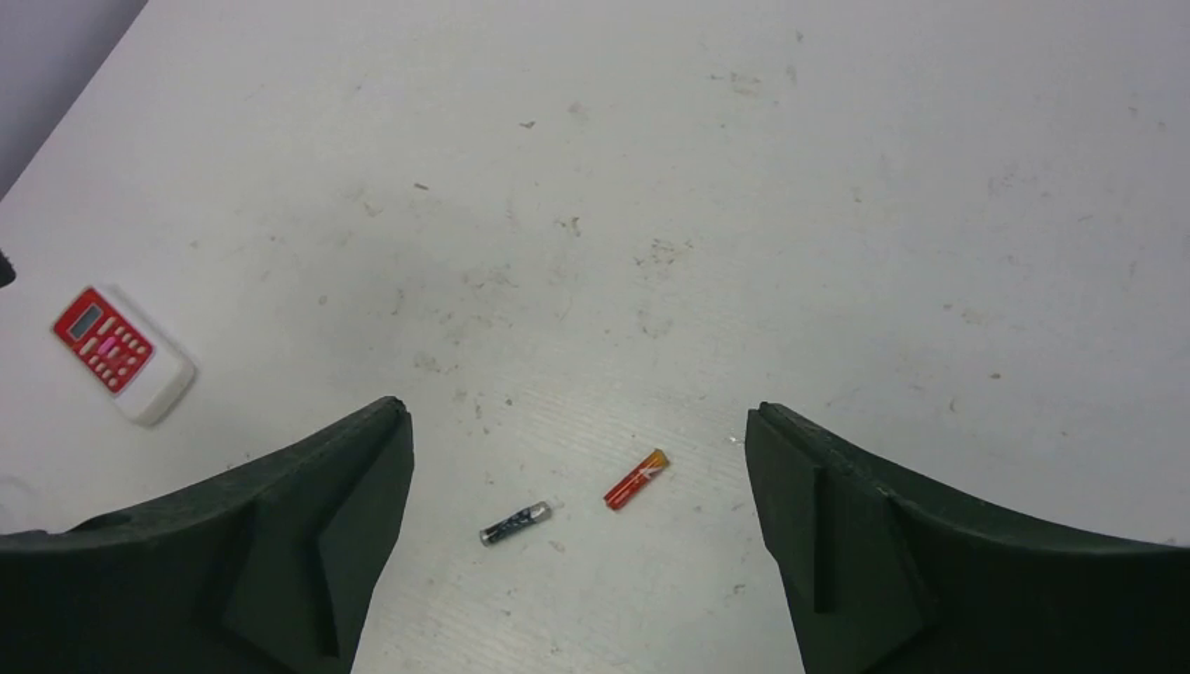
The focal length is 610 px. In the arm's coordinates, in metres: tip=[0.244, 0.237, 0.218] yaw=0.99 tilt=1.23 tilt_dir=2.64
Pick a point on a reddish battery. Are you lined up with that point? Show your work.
Reddish battery: pixel (637, 478)
Spot straight below the gripper: (663, 495)
Error right in the image: about -0.013 m
Error up in the image: about 0.008 m
Image right, in the arm's axes = (cos(yaw), sin(yaw)) = (cos(0.99), sin(0.99)) = (0.549, 0.836)
Image up, in the arm's axes = (-sin(yaw), cos(yaw)) = (-0.836, 0.549)
Move = error right * image right + error up * image up = -0.013 * (0.549, 0.836) + 0.008 * (-0.836, 0.549) = (-0.014, -0.006) m
Target = tip + move = (0.244, 0.237) + (-0.014, -0.006) = (0.230, 0.231) m
Length of the move = sqrt((-0.014)^2 + (-0.006)^2) = 0.015 m
Lined up (within 0.02 m)? 0.015 < 0.02, so yes
